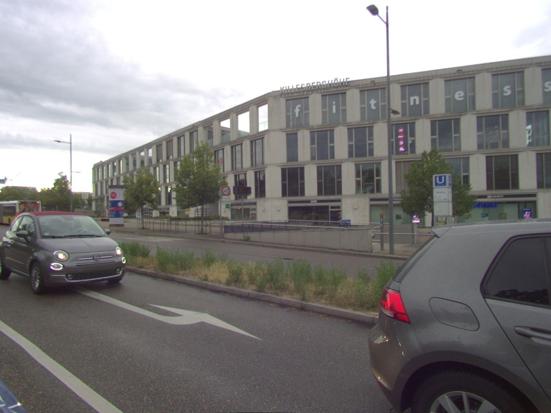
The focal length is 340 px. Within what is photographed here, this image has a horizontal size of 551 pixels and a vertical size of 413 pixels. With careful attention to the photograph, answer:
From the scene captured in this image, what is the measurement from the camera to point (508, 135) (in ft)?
115

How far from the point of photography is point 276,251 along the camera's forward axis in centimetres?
1598

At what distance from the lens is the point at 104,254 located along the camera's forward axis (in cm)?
665

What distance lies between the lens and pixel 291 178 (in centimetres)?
4370

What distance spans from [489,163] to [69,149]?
1777 inches

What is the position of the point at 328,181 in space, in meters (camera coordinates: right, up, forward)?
(5.99, 2.77, 39.43)

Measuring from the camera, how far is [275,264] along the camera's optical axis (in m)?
11.7

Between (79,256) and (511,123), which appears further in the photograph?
(511,123)

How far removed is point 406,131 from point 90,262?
36.5 metres

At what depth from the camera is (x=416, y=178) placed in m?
27.0

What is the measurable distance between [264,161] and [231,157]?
24.0 ft

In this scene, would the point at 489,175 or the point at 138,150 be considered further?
the point at 138,150

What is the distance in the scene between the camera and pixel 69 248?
6.23m

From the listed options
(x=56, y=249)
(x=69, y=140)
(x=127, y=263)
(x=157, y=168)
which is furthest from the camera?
(x=157, y=168)

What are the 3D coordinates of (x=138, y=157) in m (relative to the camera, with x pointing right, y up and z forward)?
(-28.53, 9.96, 70.39)

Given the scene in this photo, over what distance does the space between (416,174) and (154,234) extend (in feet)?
67.7

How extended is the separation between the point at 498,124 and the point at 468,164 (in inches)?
179

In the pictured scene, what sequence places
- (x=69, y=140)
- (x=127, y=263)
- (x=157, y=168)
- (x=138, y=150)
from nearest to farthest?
1. (x=127, y=263)
2. (x=69, y=140)
3. (x=157, y=168)
4. (x=138, y=150)

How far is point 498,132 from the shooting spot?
35093 mm

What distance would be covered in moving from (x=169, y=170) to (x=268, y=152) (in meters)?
25.8

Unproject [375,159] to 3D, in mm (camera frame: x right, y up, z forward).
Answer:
(10753, 4908, 37702)

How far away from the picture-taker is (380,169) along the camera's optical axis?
37846 mm

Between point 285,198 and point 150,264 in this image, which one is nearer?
point 150,264
